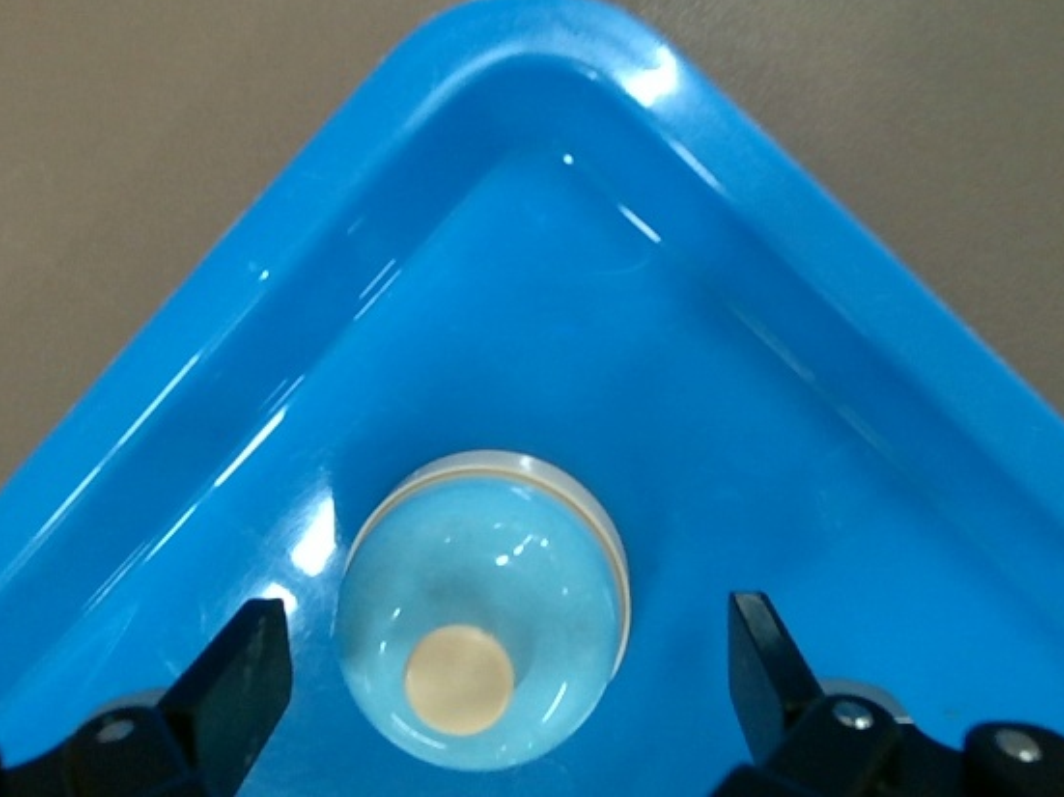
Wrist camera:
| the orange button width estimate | 1.9 centimetres. |
